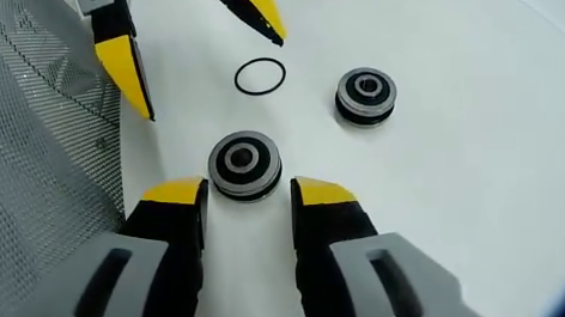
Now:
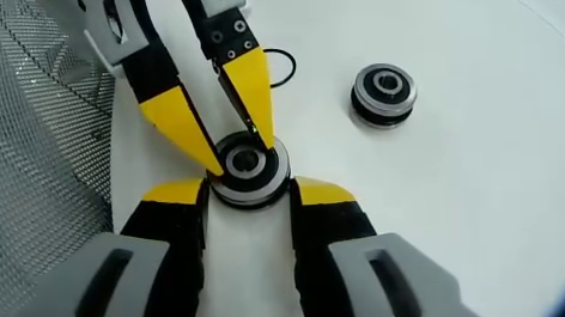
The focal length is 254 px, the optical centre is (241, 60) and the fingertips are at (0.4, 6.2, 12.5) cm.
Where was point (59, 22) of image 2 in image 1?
[60, 35]
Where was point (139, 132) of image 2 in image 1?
[143, 137]
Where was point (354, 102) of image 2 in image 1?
[338, 104]
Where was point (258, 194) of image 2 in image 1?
[253, 185]
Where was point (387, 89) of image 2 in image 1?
[367, 91]
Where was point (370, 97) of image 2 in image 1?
[352, 100]
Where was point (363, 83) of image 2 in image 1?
[345, 87]
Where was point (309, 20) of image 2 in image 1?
[297, 28]
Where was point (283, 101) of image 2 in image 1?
[274, 105]
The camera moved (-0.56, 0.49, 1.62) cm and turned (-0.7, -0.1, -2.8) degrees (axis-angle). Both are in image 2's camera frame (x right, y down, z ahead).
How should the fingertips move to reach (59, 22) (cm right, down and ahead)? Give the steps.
In image 1: (60, 35)
Lens distortion: too large to triangulate
Depth ≈ 21.8 cm
Right of the camera ≈ -19.6 cm
Down from the camera ≈ -4.1 cm
From the fingertips = (right, down, depth) - fingertips = (-19.6, -4.1, 21.8) - (0.4, 6.2, 12.5) = (-20.0, -10.3, 9.3) cm
Would the fingertips close on that exact spot? no
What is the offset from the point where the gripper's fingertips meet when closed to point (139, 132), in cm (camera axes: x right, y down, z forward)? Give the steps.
In image 1: (143, 137)
Lens distortion: small
Without the rotation = (143, 137) rotated by (0.7, 0.1, 2.8) degrees = (140, 129)
Shift in y = 129 - 132 = -3 px, too small to triangulate
Depth ≈ 16.5 cm
Right of the camera ≈ -7.3 cm
Down from the camera ≈ 5.1 cm
From the fingertips = (right, down, depth) - fingertips = (-7.3, 5.1, 16.5) - (0.4, 6.2, 12.5) = (-7.7, -1.1, 4.0) cm
Would the fingertips close on that exact spot? no
